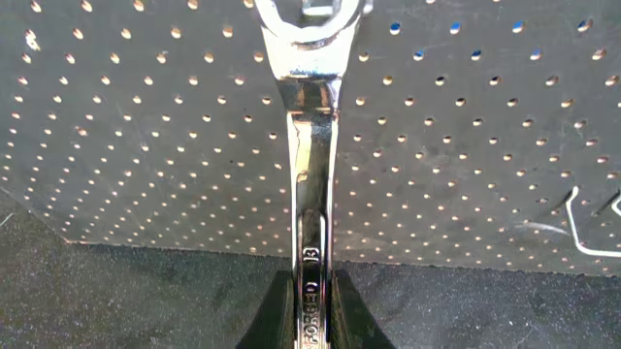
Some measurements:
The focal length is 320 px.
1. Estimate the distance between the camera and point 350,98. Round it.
about 7 inches
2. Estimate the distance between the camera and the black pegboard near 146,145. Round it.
about 8 inches
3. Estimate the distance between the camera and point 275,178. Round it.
about 9 inches
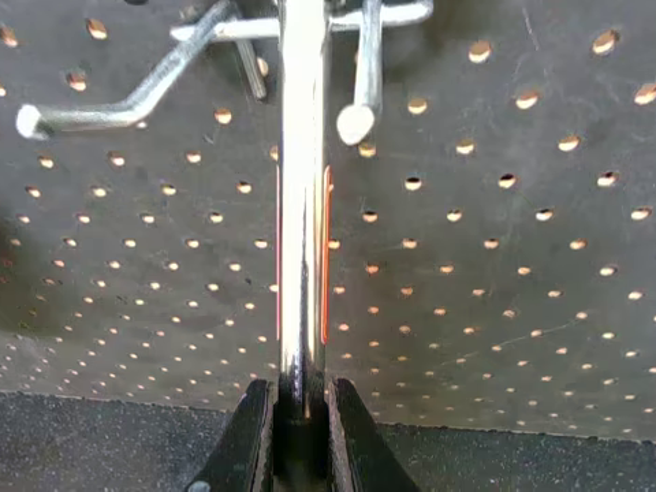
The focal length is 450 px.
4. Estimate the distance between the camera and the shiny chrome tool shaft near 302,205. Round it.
about 3 inches
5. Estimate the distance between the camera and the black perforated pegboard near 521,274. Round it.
about 7 inches
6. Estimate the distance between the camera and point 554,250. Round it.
about 6 inches
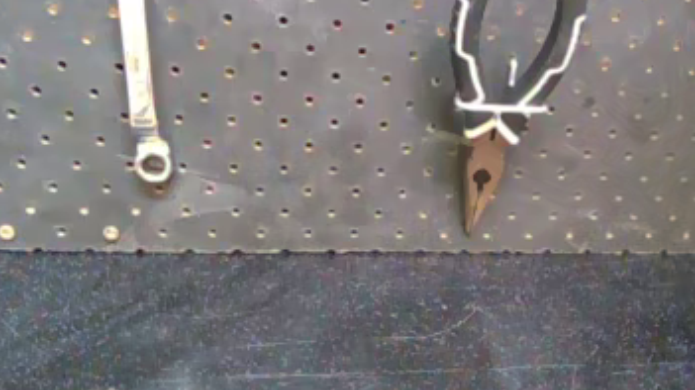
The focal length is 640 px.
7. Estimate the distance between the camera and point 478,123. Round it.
about 12 inches
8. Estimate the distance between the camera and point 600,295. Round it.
about 14 inches
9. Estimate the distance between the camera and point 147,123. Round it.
about 13 inches
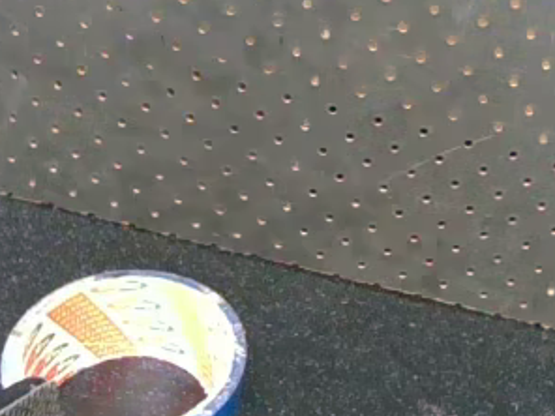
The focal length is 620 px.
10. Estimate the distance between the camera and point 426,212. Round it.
about 14 inches
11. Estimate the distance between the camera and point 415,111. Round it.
about 13 inches
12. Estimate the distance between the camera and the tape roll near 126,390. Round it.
about 11 inches
